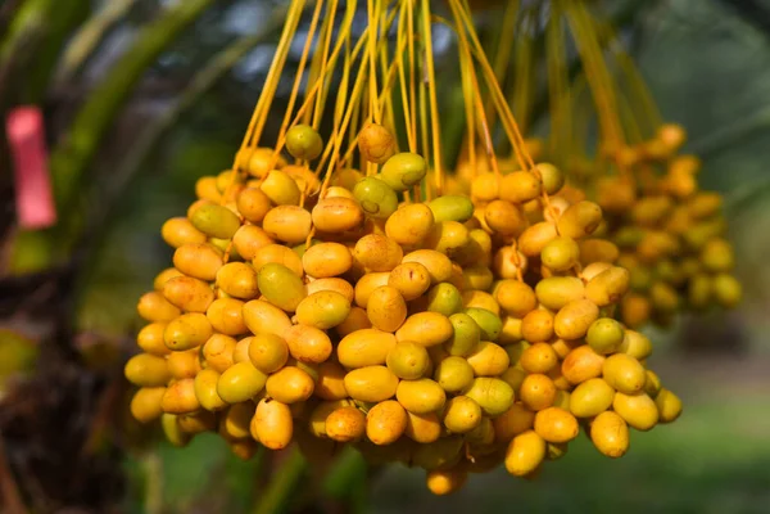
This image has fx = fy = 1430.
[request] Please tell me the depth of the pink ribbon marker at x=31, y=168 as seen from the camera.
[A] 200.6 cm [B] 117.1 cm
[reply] B
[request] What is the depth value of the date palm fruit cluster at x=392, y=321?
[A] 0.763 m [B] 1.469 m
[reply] A
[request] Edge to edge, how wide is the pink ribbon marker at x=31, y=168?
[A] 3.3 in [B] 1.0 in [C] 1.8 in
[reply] B
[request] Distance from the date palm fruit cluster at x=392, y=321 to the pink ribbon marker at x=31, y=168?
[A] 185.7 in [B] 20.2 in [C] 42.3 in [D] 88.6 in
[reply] B
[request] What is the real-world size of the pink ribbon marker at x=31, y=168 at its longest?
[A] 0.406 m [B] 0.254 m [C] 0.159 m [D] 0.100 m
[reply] D
